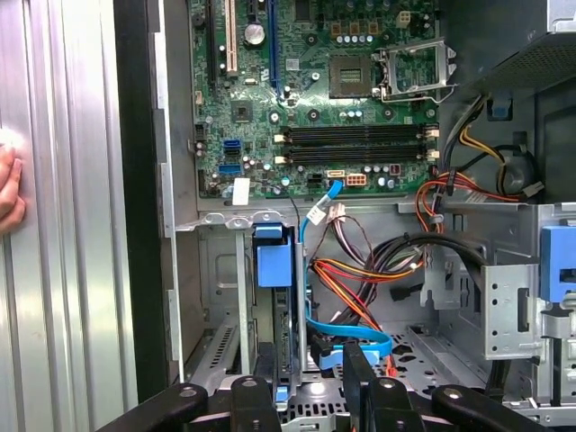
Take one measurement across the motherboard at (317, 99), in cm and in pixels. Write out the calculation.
True size ~ 23.5 cm
Edge pixels: (193, 99), (434, 99)
Size in the image = 434 - 193 = 241 px
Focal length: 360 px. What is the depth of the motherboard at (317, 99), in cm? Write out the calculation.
Depth = focal length * true size / size in the image = 360 * 23.5 / 241 = 35.1 cm
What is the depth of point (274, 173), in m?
0.358
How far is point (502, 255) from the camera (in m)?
0.255
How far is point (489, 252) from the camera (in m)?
0.274
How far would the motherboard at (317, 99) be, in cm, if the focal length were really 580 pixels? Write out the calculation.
Depth = focal length * true size / size in the image = 580 * 23.5 / 241 = 56.6 cm
